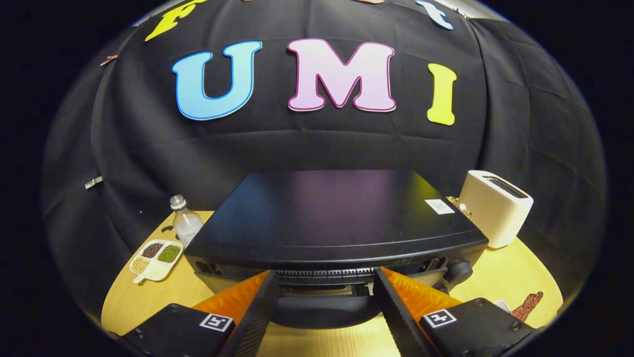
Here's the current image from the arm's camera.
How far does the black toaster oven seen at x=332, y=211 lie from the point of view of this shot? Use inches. 8.0
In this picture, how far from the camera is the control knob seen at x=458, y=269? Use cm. 14.2
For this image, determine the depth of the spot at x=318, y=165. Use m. 0.631
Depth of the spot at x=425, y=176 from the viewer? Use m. 0.686
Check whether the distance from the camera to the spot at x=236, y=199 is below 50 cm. Yes.
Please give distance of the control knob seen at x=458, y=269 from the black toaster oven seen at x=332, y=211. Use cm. 16.0
